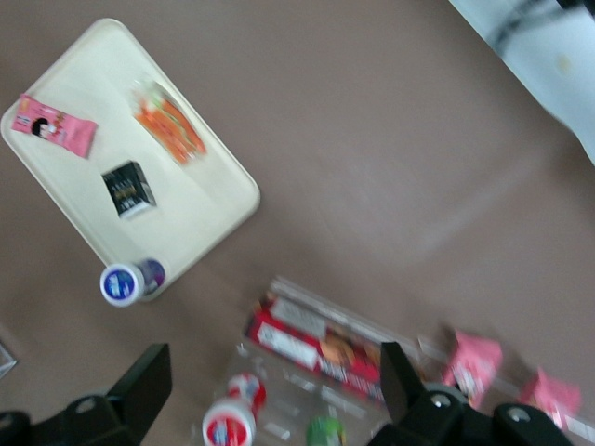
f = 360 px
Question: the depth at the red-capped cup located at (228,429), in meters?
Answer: Roughly 0.379 m.

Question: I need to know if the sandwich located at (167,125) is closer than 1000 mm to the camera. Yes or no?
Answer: Yes.

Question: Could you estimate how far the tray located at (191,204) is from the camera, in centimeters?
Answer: Roughly 55.1 cm.

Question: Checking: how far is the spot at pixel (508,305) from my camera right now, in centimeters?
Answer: Roughly 51.2 cm.

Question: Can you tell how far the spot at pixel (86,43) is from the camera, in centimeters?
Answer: Roughly 56.0 cm.

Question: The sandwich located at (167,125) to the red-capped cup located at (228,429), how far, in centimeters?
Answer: Roughly 42.8 cm.

